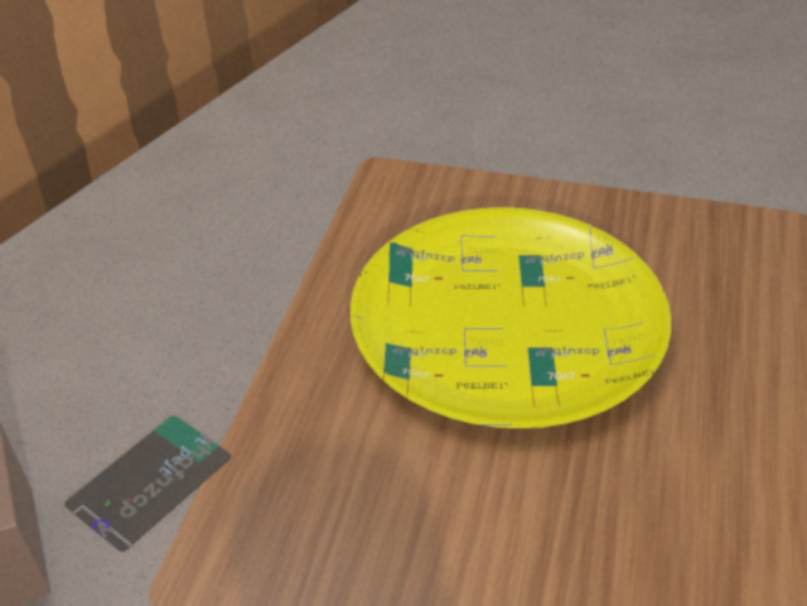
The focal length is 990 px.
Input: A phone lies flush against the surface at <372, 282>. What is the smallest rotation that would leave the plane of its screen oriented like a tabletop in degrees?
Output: 28°
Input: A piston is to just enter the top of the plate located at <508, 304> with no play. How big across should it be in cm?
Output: 21 cm
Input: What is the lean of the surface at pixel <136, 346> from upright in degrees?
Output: 90°
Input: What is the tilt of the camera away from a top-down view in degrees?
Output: 47°
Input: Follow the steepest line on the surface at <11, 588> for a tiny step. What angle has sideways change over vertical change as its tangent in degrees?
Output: 0°
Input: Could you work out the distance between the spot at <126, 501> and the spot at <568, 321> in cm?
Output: 31 cm
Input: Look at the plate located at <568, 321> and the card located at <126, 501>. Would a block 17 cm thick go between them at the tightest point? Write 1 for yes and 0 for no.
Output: 0
